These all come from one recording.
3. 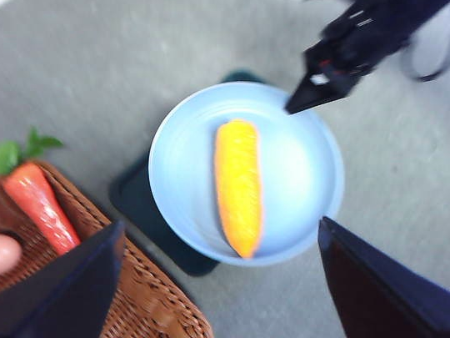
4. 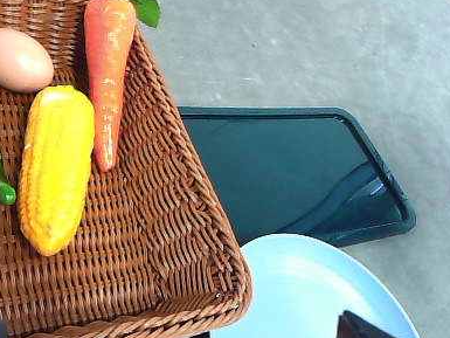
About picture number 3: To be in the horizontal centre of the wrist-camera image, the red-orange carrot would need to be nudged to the right.
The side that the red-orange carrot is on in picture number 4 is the left.
